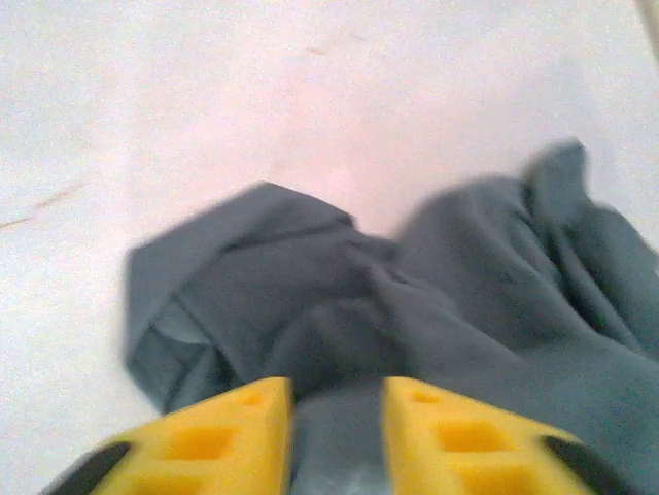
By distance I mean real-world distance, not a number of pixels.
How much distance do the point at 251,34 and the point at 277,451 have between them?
28.5 cm

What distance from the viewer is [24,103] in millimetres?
228

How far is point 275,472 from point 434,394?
0.034 metres

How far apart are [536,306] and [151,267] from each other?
241 millimetres

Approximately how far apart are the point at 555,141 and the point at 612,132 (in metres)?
0.093

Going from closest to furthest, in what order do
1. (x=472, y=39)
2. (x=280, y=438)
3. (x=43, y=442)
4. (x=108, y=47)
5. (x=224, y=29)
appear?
(x=280, y=438)
(x=43, y=442)
(x=108, y=47)
(x=224, y=29)
(x=472, y=39)

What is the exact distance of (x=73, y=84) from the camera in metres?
0.239

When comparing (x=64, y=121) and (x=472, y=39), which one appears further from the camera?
(x=472, y=39)

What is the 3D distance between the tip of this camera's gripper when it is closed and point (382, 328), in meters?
0.153

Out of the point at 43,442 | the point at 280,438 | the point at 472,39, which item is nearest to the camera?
the point at 280,438

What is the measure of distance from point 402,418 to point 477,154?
325mm

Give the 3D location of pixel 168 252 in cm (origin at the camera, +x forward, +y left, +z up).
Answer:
(24.5, 9.8, -0.3)

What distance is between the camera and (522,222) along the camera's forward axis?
1.065 feet

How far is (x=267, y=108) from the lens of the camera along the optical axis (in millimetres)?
284

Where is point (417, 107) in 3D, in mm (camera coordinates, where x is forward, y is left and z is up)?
(335, -73, 115)

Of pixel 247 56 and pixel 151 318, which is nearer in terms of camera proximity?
pixel 151 318

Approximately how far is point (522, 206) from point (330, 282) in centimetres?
18.0

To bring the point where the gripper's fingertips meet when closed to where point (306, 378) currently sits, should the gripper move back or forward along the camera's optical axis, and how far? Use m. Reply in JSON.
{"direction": "forward", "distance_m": 0.142}

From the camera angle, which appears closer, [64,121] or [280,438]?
[280,438]

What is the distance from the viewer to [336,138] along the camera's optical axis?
0.302m

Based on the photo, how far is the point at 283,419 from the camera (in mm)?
86

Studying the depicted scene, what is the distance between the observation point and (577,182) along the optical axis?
37.4 centimetres

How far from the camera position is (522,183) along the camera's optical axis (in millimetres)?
358

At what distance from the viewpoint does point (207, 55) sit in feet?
0.892

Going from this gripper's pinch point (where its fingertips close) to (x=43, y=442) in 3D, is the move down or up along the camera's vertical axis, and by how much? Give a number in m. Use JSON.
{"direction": "down", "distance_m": 0.069}

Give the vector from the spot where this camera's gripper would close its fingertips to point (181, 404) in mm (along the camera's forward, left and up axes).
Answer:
(134, 85, -54)

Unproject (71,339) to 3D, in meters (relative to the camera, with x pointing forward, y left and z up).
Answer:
(0.224, 0.144, -0.052)
